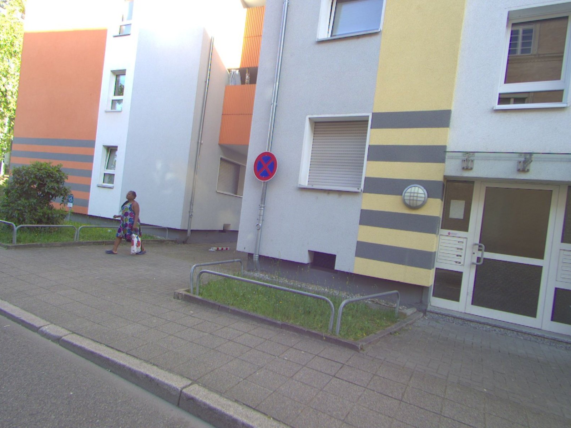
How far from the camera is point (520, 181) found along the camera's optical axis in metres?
5.54

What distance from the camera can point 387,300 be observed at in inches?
241

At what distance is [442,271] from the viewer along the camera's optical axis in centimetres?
615

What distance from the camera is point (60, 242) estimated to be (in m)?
8.61

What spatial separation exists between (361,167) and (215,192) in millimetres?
7733

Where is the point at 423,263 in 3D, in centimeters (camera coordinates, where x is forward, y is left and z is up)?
(583, -223, -78)

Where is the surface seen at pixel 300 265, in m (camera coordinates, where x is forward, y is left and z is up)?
(7.05, -0.29, -1.00)

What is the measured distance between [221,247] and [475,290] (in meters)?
8.93

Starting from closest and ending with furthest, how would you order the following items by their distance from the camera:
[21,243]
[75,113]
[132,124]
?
[21,243] → [132,124] → [75,113]

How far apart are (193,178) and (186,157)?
723 millimetres

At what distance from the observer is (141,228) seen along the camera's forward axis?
8.76 meters

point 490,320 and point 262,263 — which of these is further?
point 262,263

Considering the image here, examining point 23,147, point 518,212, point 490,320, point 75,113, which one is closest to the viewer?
point 490,320

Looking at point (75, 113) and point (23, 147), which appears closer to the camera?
point (75, 113)

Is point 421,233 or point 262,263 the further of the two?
point 262,263

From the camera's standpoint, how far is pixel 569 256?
5389 millimetres

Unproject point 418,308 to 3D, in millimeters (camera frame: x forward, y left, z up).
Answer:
(5989, -2219, -1532)

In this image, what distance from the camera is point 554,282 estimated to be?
214 inches

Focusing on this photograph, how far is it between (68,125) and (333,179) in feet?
40.8

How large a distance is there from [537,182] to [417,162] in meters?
1.67

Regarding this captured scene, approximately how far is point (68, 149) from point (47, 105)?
2.44 m

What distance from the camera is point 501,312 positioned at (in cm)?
572

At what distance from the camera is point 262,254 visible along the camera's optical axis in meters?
7.25
